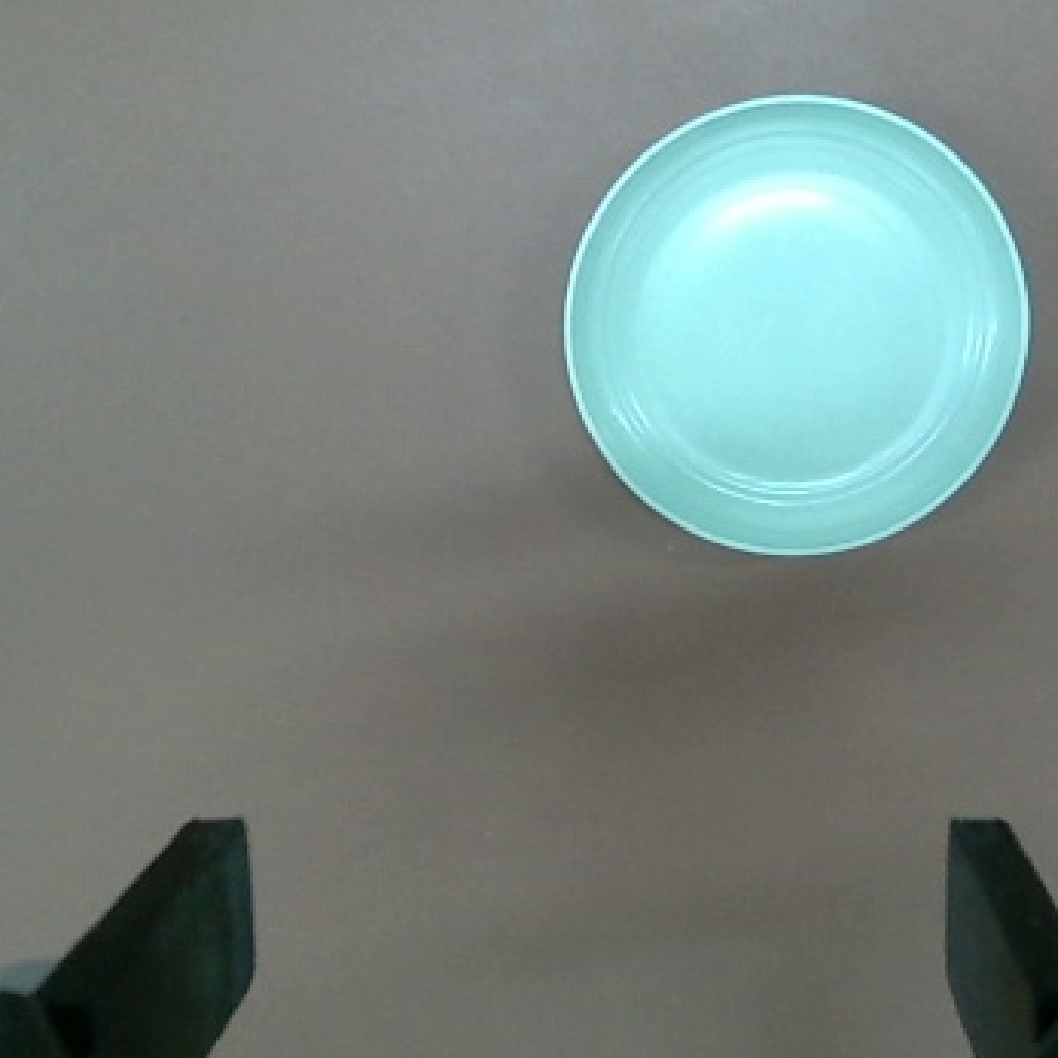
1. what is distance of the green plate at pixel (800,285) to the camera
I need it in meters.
0.519 meters
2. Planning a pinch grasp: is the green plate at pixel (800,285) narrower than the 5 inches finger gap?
no
